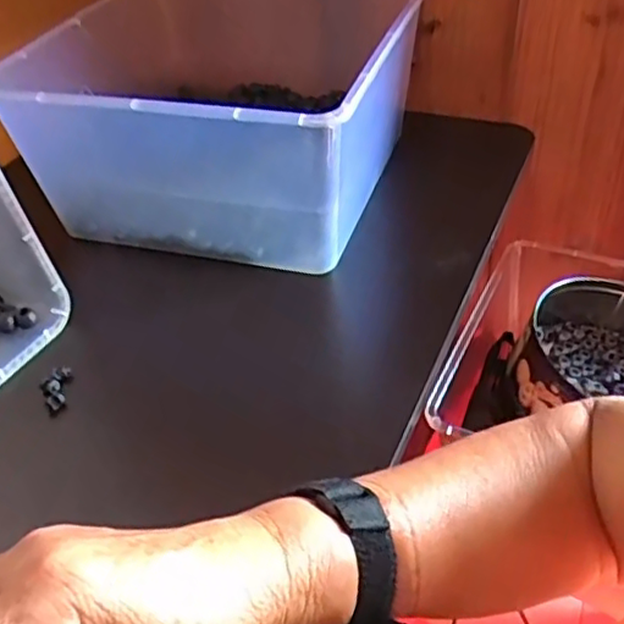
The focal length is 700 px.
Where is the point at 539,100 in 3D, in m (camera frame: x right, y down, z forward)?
(0.255, -0.237, 0.787)

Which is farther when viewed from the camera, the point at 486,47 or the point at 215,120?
the point at 486,47

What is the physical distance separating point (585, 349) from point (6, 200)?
585 mm

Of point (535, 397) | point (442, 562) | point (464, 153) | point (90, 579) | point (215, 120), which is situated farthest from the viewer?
point (464, 153)

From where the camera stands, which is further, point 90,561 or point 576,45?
point 576,45

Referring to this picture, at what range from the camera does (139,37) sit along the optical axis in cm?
69.7

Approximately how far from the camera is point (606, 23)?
2.331 feet

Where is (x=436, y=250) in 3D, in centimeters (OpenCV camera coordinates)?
(12.3, -6.0, 69.4)

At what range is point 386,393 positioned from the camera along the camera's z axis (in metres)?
0.548

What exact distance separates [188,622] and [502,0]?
0.665 metres

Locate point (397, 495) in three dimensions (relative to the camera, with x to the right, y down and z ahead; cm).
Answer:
(3.8, 8.0, 30.9)

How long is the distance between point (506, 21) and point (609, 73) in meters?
0.142

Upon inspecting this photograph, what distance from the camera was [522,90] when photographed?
780mm

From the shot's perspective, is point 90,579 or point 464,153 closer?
point 90,579

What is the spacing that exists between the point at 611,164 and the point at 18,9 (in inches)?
29.39

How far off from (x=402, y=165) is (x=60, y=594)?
595 millimetres

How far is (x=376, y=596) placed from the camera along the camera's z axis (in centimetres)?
28.7

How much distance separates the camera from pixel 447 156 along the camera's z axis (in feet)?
2.429

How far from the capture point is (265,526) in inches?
10.87

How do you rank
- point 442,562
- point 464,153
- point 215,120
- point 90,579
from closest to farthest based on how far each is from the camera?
1. point 90,579
2. point 442,562
3. point 215,120
4. point 464,153

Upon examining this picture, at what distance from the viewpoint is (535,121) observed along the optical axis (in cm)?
81.2

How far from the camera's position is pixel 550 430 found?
0.348m
